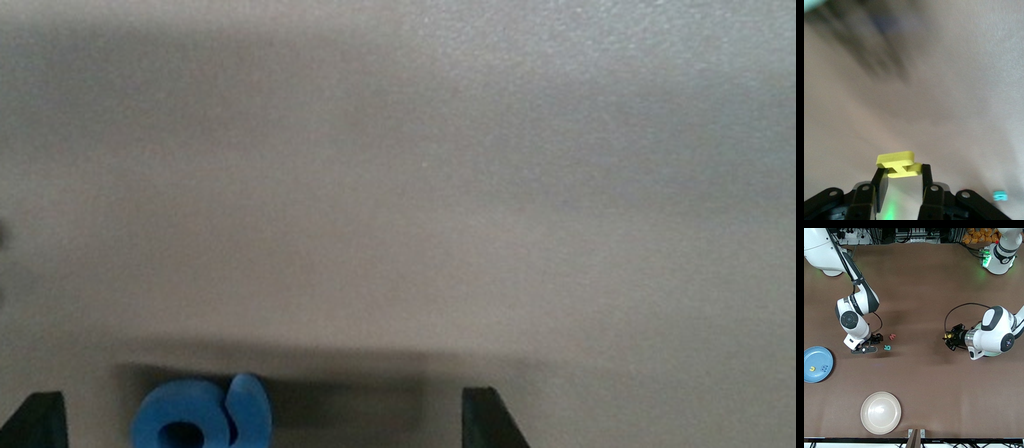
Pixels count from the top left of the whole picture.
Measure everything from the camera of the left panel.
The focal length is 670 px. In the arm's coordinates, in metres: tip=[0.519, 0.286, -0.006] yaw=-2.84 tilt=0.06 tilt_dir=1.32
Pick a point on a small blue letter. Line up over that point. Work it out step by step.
Small blue letter: at (204, 431)
Going straight down, the gripper lands at: (266, 398)
Offset right in the picture: about -0.014 m
Offset up in the picture: about -0.004 m
Picture right, in the arm's axes = (cos(yaw), sin(yaw)) = (cos(-2.84), sin(-2.84)) = (-0.955, -0.297)
Picture up, in the arm's axes = (-sin(yaw), cos(yaw)) = (0.297, -0.955)
Move = offset right * picture right + offset up * picture up = -0.014 * (-0.955, -0.297) + (-0.004) * (0.297, -0.955) = (0.012, 0.008) m
Target = tip + move = (0.519, 0.286) + (0.012, 0.008) = (0.531, 0.294) m
Length of the move = sqrt(0.012^2 + 0.008^2) = 0.014 m
Lined up already (within 0.02 m)? 0.014 < 0.02, so yes
